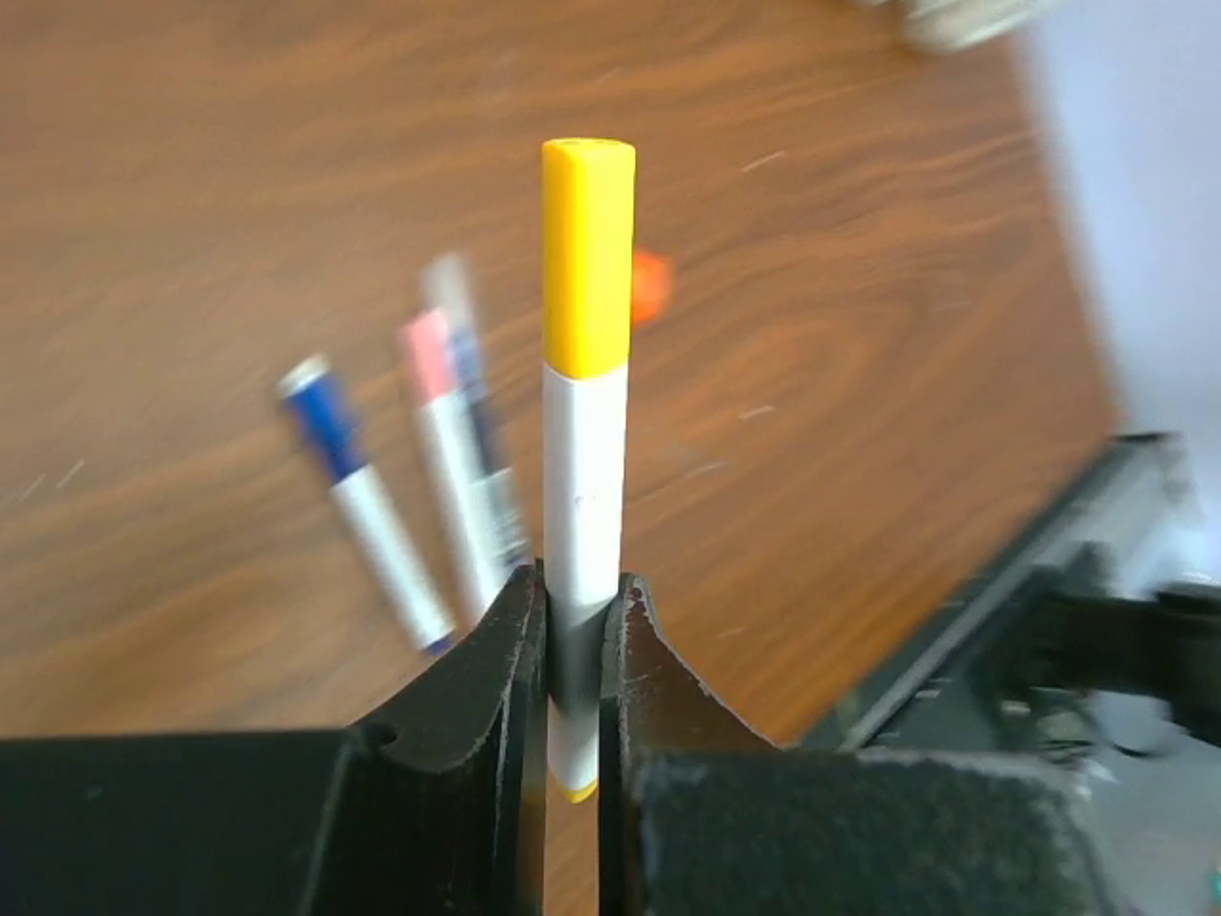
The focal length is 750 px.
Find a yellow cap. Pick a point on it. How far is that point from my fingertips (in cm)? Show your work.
Where the fingertips would meet: pixel (581, 587), depth ≈ 14.8 cm
Yellow cap: pixel (586, 172), depth ≈ 8.9 cm
Ahead = object depth - fingertip depth = 8.9 - 14.8 = -5.9 cm
Right of the fingertips ≈ 0.4 cm
Down from the fingertips ≈ -5.9 cm
Distance = √(ahead² + right² + down²) = √((-5.9)² + 0.4² + (-5.9)²) = 8.4 cm
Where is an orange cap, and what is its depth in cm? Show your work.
Location: (651, 268)
Opposite edges: (651, 254), (651, 321)
Apparent size = 321 - 254 = 67 px
Real size ≈ 2.9 cm
Depth = focal length × real size / apparent size = 750 × 2.9 / 67 = 32.5 cm
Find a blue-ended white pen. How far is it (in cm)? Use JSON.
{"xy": [311, 392], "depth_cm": 24.5}
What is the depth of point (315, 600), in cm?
25.0
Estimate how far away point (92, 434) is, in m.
0.218
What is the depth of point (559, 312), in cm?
9.8
